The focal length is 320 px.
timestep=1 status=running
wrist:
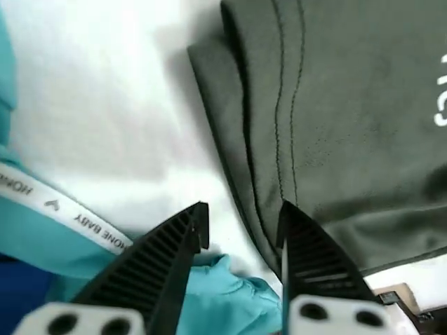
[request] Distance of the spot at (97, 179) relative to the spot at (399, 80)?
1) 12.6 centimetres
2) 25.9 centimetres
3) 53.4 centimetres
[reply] 1) 12.6 centimetres
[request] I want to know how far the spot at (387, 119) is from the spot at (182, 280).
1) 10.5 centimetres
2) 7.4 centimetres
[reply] 1) 10.5 centimetres
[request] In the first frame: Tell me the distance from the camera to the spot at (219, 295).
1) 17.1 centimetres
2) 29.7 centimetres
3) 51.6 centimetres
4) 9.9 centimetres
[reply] 1) 17.1 centimetres
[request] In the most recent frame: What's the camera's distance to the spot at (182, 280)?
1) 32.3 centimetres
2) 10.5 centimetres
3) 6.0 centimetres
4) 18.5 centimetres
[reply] 2) 10.5 centimetres
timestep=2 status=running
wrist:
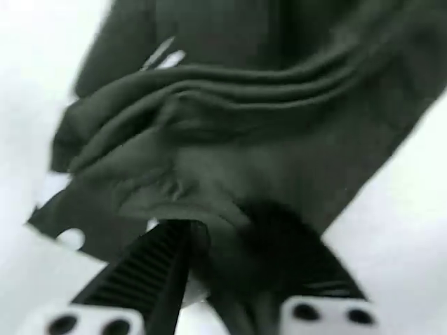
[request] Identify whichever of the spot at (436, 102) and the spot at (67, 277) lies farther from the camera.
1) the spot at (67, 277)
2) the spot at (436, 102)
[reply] 1) the spot at (67, 277)
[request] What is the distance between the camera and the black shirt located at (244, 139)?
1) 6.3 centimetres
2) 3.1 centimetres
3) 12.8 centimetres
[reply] 3) 12.8 centimetres
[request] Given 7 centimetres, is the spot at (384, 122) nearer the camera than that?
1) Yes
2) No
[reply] 2) No
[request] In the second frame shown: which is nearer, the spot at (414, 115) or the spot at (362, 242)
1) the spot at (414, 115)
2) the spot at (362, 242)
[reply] 1) the spot at (414, 115)
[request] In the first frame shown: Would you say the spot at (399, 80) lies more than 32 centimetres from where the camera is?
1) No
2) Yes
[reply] 1) No
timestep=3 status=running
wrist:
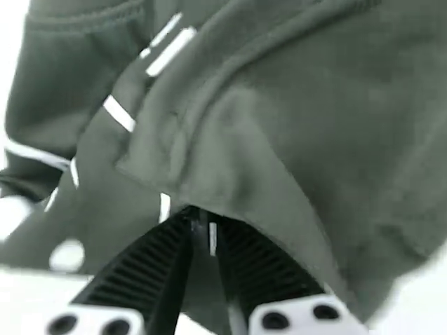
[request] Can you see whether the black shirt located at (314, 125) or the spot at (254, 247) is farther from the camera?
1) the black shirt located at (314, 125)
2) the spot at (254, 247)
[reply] 1) the black shirt located at (314, 125)
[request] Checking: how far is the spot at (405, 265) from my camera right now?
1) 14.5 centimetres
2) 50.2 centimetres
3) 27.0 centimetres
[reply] 1) 14.5 centimetres
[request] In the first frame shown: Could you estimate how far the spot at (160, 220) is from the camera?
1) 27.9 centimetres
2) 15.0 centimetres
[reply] 2) 15.0 centimetres
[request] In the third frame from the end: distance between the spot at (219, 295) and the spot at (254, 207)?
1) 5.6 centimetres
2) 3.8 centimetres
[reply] 1) 5.6 centimetres
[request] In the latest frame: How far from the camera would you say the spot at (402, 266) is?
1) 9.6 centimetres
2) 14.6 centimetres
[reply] 2) 14.6 centimetres
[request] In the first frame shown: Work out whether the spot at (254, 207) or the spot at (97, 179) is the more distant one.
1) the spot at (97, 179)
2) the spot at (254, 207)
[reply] 2) the spot at (254, 207)
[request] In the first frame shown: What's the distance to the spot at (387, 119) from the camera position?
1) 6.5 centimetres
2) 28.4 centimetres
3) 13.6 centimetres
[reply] 3) 13.6 centimetres
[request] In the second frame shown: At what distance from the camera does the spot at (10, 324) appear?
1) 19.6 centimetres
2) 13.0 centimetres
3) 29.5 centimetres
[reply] 1) 19.6 centimetres
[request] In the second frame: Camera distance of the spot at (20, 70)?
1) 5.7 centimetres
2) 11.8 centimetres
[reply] 2) 11.8 centimetres
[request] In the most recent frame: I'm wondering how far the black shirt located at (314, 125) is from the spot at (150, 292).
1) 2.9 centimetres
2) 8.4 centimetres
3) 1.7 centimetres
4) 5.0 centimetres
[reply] 2) 8.4 centimetres
